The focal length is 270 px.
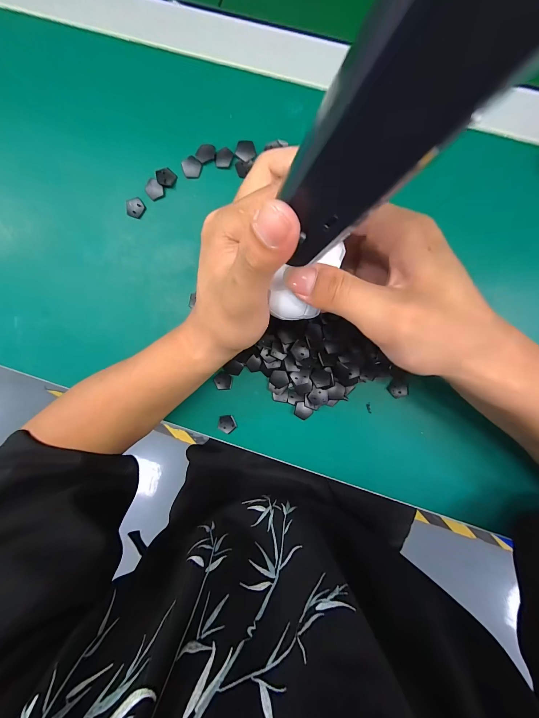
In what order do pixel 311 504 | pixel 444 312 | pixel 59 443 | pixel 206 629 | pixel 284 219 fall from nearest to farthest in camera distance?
pixel 284 219, pixel 444 312, pixel 206 629, pixel 59 443, pixel 311 504

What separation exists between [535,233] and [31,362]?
0.550 meters

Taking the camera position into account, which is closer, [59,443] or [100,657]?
[100,657]

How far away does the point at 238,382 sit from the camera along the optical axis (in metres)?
0.283

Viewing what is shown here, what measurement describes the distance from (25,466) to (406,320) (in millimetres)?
279

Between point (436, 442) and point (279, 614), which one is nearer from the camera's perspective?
point (279, 614)

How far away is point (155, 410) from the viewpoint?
234mm

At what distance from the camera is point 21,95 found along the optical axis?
11.32 inches

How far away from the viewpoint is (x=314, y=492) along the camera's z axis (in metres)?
0.378

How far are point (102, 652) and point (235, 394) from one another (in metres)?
0.191

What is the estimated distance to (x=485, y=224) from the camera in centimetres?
31.3

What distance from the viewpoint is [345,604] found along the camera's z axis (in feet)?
0.555

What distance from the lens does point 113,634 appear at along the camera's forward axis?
15.6 centimetres

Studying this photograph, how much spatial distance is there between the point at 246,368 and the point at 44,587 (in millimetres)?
201

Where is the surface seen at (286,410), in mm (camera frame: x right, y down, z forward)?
(17, 53, 279)

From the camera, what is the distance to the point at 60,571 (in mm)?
165

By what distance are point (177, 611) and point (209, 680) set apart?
36 mm

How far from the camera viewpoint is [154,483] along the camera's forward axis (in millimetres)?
1059

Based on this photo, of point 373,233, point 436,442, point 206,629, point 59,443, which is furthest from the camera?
point 436,442

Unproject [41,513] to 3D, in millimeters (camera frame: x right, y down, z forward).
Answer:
(-157, 106, 188)

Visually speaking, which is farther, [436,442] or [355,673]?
[436,442]

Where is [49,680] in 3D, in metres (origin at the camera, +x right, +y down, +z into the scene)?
(-0.102, 0.149, 0.127)

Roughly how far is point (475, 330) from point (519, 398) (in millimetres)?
48
